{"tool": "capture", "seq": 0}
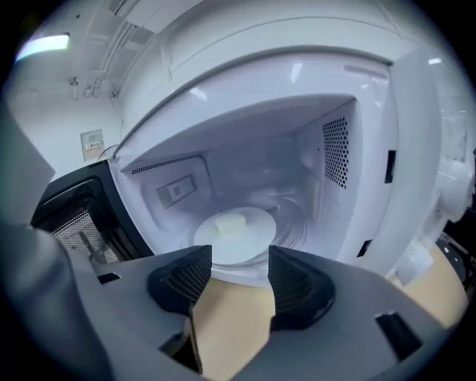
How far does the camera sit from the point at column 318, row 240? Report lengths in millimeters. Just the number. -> 135
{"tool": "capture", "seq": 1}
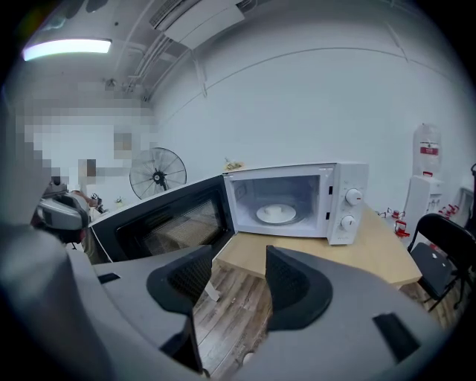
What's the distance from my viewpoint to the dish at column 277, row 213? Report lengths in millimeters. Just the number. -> 418
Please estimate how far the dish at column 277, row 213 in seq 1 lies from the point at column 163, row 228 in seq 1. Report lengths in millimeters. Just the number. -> 377
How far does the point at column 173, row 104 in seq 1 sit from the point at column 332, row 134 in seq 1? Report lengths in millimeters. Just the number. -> 2385
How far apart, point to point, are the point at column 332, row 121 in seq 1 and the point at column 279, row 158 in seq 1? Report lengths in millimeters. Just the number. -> 604
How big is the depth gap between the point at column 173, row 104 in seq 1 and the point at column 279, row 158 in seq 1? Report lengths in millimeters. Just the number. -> 515
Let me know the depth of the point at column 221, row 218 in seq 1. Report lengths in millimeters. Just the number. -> 376
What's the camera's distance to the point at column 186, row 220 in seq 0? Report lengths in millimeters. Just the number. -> 266
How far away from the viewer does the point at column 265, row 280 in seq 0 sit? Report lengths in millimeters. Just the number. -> 123
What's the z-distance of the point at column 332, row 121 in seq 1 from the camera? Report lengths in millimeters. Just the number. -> 708
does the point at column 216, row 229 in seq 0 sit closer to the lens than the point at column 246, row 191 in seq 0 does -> Yes.
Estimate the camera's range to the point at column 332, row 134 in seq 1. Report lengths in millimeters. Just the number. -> 748
